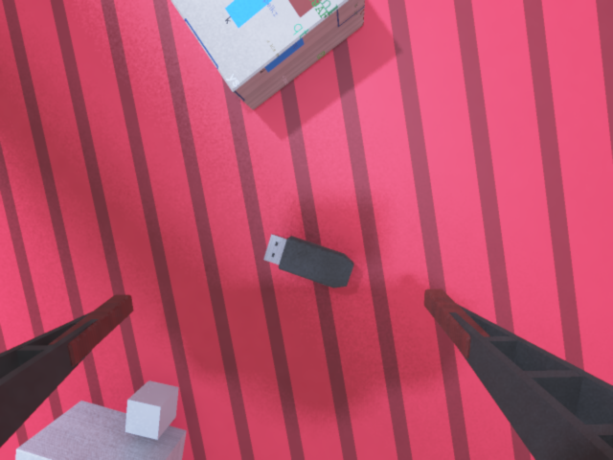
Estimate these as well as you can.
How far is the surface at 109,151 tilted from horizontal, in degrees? 0
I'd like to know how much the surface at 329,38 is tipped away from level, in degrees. 90
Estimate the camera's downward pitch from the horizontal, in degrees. 81
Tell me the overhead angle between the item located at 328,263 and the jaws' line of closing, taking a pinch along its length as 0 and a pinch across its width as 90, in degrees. 19
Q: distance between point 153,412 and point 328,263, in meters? 0.123
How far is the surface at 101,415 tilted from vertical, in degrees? 0
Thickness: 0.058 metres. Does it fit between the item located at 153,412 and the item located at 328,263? yep
